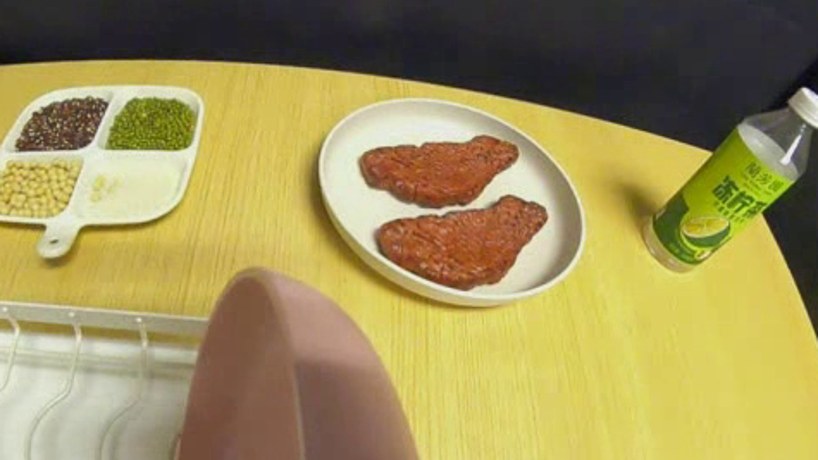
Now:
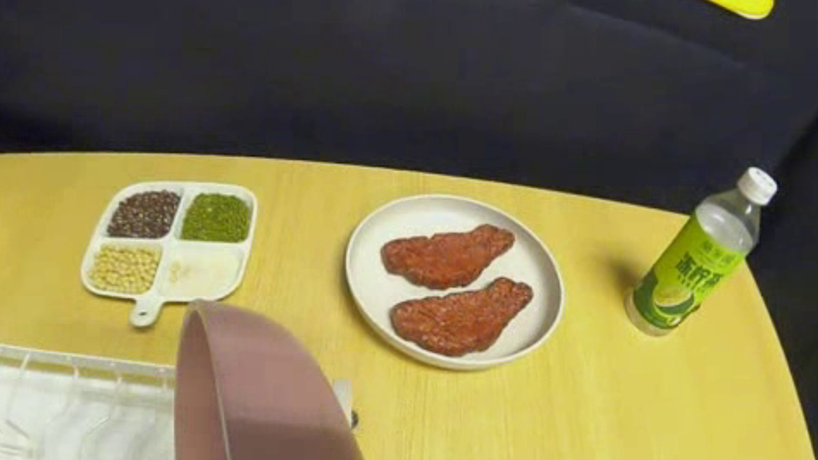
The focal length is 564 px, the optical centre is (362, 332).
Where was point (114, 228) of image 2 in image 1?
[24, 141]
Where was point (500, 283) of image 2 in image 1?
[508, 202]
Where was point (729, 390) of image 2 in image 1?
[756, 337]
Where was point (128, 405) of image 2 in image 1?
[35, 365]
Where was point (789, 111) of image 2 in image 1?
[792, 52]
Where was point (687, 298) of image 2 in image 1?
[722, 229]
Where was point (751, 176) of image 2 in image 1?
[804, 96]
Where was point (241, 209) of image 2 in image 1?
[184, 113]
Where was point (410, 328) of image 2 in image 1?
[404, 253]
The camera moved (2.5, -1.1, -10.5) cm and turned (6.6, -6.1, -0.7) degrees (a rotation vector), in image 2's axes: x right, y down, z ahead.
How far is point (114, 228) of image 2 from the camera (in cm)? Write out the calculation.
Match in image 1: (24, 141)
Lens distortion: too large to triangulate
Estimated depth ≈ 50.0 cm
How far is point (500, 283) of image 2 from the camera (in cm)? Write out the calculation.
Match in image 1: (508, 202)
Lens distortion: too large to triangulate
Estimated depth ≈ 49.1 cm
